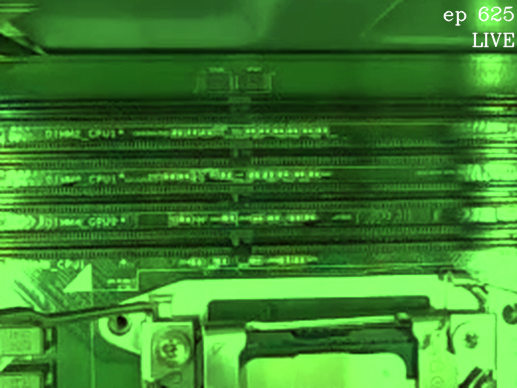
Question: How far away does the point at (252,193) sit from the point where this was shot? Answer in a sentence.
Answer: Seen from the camera, the point at (252,193) lies at a depth of 7.3 inches.

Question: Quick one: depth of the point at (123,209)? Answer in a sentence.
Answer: The scene depth at the point at (123,209) is 7.3 inches.

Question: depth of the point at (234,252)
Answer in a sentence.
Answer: The point at (234,252) appears at a camera distance of 7.4 inches.

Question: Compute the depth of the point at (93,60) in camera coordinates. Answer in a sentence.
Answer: The distance from the camera to the point at (93,60) comes out to 7.3 inches.

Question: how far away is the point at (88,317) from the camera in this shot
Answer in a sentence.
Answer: Looking through the camera, the point at (88,317) is about 7.3 inches away.

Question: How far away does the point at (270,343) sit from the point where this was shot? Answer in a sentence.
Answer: The z-distance from the camera to the point at (270,343) is 7.2 inches.

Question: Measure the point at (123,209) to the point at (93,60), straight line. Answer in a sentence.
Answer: The point at (123,209) and the point at (93,60) are 1.4 inches apart.

